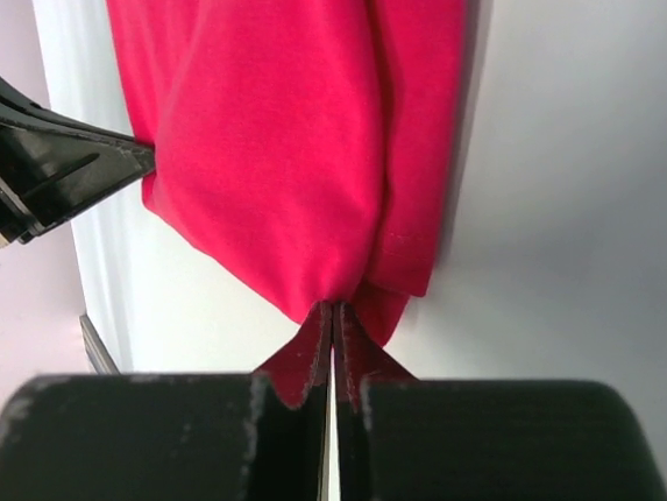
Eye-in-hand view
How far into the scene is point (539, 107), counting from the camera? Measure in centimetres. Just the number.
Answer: 11.7
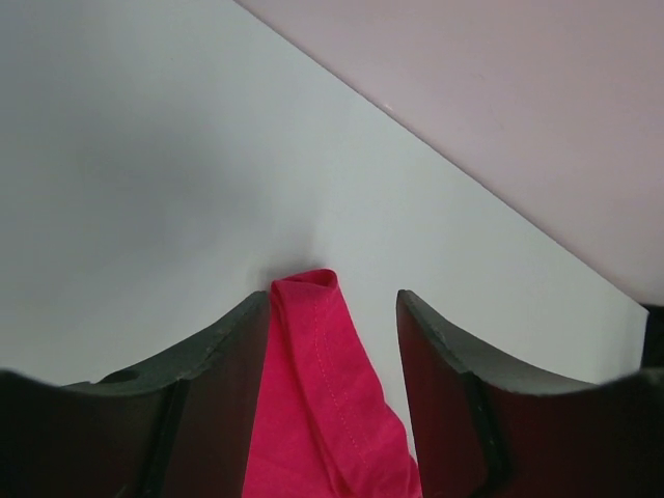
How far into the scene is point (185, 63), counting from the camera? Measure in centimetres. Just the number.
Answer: 15.7
